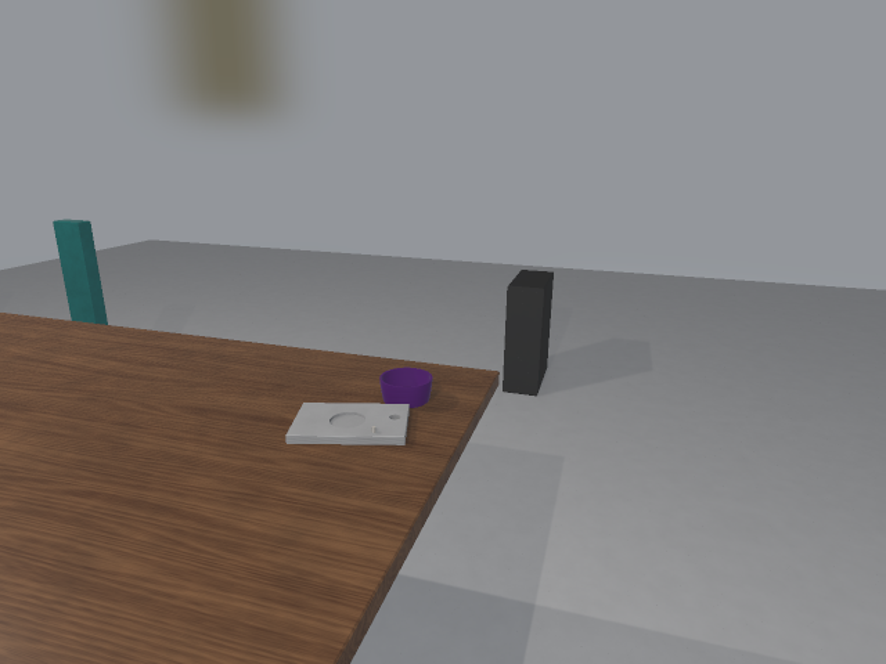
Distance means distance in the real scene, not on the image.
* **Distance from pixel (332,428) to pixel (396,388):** 13cm
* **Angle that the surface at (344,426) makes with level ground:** 6°
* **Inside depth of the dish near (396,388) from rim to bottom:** 3cm
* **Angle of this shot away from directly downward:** 72°
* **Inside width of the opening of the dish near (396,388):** 8cm
